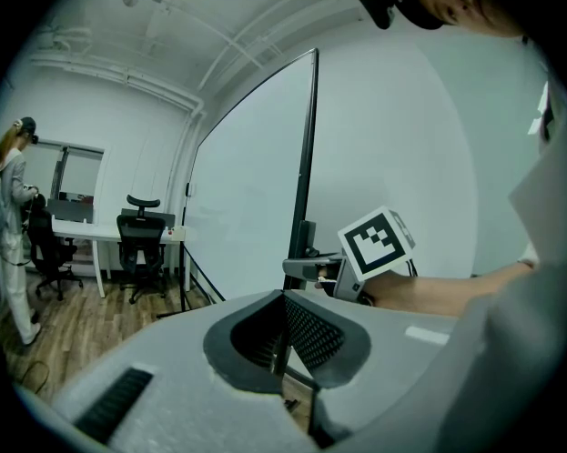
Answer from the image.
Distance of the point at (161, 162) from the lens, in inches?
61.4 in.
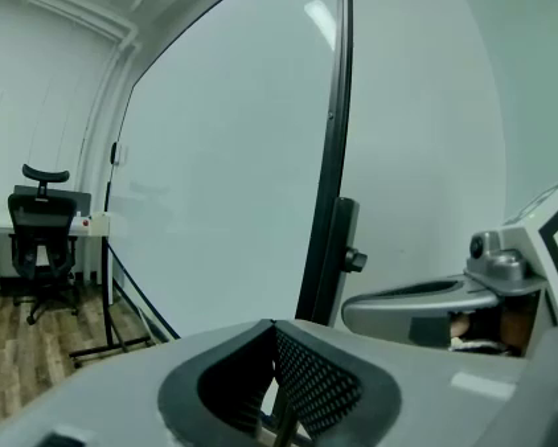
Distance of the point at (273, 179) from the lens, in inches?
10.9 in.
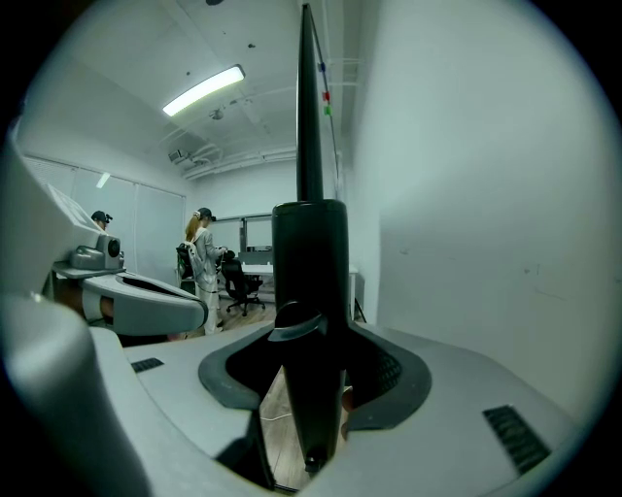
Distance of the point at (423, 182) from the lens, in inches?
24.3 in.
